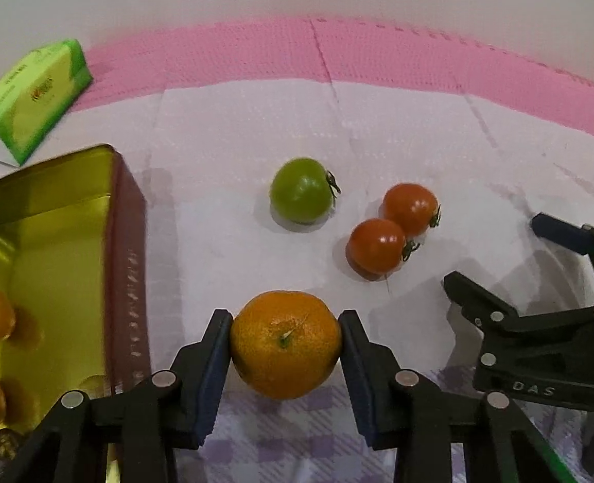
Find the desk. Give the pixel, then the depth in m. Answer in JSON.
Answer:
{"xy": [237, 135], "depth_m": 0.230}

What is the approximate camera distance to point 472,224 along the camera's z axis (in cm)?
20.0

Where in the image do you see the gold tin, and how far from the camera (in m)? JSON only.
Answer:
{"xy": [123, 258], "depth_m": 0.143}

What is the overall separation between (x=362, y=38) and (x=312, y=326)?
1.155 feet

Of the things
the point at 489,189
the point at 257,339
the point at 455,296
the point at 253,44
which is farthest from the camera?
the point at 253,44

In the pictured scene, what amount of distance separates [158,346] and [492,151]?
0.301 m

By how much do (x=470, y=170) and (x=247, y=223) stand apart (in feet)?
0.592

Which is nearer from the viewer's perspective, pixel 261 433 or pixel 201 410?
pixel 201 410

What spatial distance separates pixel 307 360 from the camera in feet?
0.319

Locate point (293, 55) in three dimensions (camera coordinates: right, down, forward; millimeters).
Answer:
(-2, -192, 289)

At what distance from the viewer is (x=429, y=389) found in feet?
0.234

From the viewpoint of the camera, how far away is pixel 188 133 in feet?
0.756

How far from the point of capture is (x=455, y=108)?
26.4cm

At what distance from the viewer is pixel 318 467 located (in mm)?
131

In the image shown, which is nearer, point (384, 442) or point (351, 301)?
point (384, 442)

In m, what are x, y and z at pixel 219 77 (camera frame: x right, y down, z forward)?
(-0.073, -0.157, 0.268)

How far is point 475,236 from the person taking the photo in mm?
195

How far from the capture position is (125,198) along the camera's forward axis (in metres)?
0.158

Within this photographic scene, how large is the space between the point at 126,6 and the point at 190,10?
0.274 feet
